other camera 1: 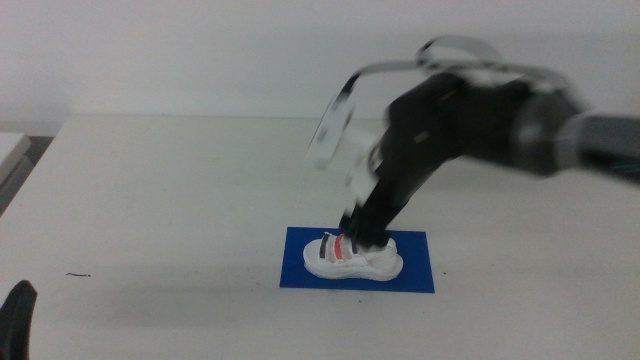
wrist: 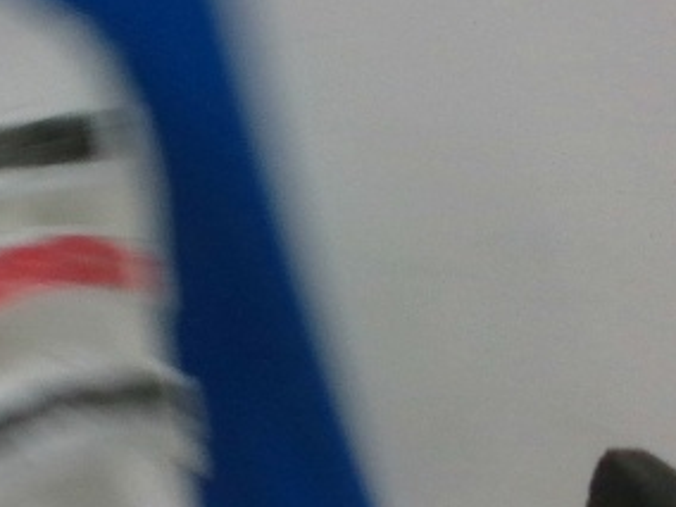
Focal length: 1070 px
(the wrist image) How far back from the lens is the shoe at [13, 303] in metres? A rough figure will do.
0.15
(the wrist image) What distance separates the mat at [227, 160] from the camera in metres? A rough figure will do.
0.20
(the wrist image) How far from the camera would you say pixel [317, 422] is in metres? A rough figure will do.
0.21
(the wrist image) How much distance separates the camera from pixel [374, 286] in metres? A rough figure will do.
0.21
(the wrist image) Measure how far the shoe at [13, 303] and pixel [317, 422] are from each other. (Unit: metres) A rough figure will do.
0.08
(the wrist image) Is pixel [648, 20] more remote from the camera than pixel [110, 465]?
yes
